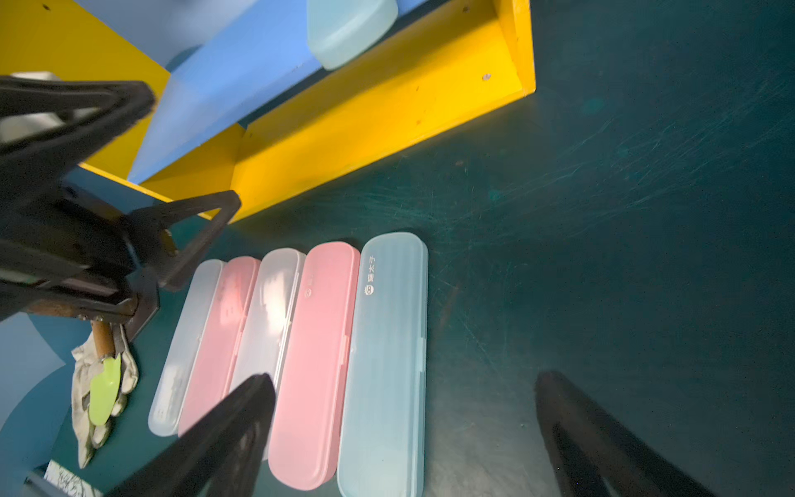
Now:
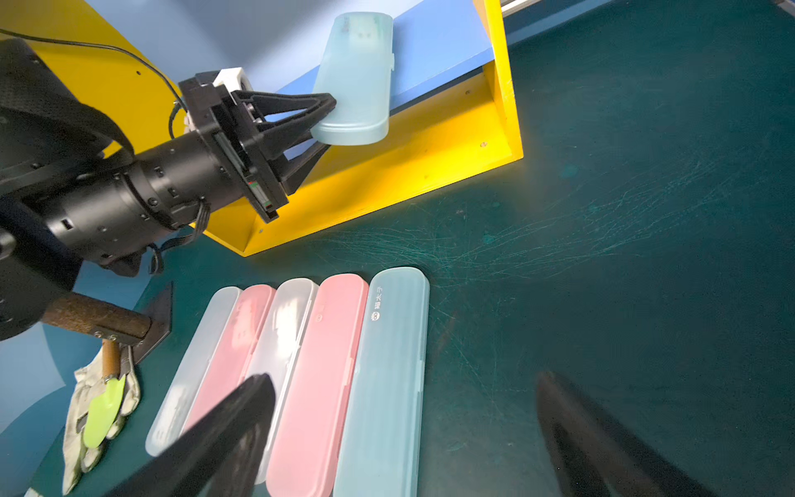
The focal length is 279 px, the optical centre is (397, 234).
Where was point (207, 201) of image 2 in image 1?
moved
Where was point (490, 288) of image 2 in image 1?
[498, 253]
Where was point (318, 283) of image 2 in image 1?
[305, 253]
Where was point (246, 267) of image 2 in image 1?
[227, 237]
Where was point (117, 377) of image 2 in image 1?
[112, 356]
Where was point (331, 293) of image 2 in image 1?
[319, 264]
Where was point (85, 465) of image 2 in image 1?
[95, 442]
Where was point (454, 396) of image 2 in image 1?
[460, 373]
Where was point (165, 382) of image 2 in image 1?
[160, 360]
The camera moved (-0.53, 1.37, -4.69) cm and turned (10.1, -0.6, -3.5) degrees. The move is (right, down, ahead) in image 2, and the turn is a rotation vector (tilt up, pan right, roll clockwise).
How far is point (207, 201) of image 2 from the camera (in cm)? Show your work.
In image 1: it moved, so can't triangulate
Depth ≈ 23.3 cm
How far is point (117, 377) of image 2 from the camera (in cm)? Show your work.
In image 1: (112, 356)
Lens distortion: small, but non-square pixels can throw off triangulation
Depth ≈ 51.0 cm
